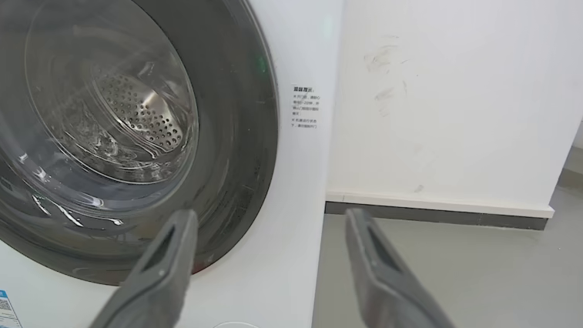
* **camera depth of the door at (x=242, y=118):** 41cm
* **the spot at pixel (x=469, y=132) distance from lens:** 107cm
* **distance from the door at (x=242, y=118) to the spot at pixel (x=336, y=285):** 61cm
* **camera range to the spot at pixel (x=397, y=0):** 96cm
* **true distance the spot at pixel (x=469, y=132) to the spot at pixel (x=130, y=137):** 88cm
